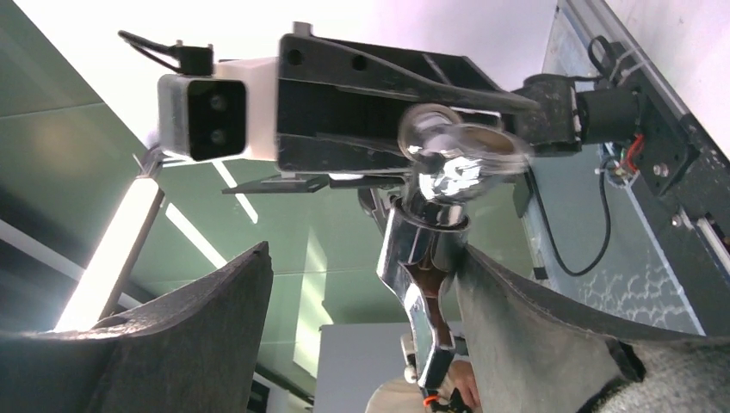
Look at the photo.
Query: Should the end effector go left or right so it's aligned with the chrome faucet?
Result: Right
